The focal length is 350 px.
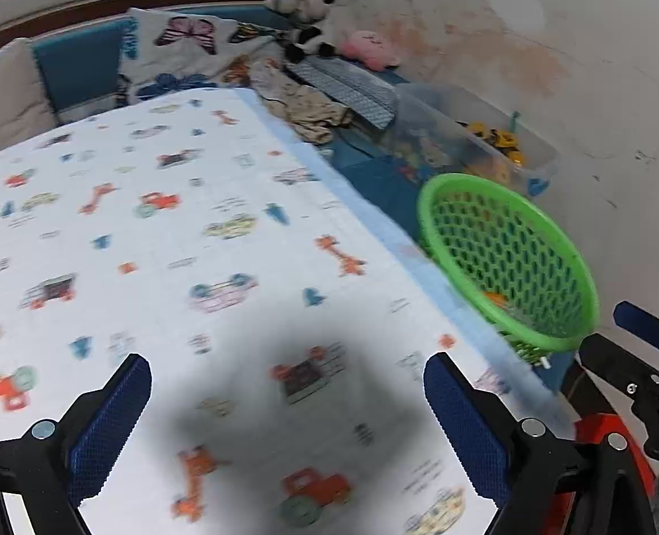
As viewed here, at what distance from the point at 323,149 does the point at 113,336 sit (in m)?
0.874

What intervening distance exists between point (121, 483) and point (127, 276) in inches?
6.38

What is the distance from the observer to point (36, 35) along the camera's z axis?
2.399 feet

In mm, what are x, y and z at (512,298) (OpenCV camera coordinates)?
(293, 50, 499)

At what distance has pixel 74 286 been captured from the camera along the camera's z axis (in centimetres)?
22.8

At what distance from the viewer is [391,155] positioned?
97.2cm

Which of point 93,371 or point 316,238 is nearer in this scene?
point 93,371

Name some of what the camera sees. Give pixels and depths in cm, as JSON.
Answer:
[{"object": "tabletop", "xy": [173, 243], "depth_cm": 28.0}]

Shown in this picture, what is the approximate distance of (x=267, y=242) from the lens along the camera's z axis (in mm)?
302

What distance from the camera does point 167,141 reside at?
38.4cm

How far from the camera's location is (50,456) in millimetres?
50

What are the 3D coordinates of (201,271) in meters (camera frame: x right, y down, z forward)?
(-0.102, 0.003, 0.268)

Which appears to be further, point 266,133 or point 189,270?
point 266,133

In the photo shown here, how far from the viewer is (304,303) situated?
0.878 feet

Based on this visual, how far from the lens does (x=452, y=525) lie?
0.571ft

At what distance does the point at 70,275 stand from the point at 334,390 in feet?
0.761

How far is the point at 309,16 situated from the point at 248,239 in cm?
121.3

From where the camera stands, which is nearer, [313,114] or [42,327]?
[42,327]
